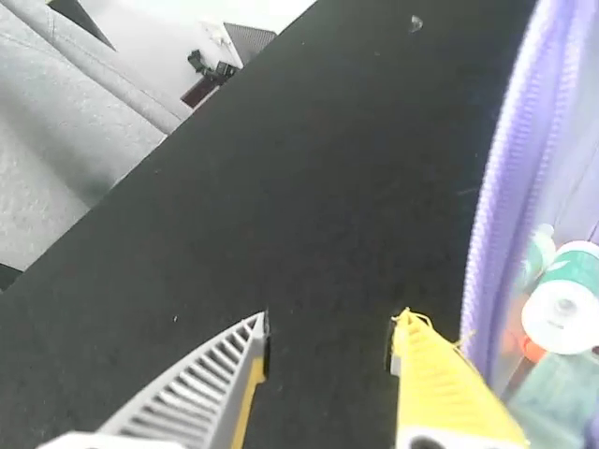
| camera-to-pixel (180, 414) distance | 0.084 meters. |
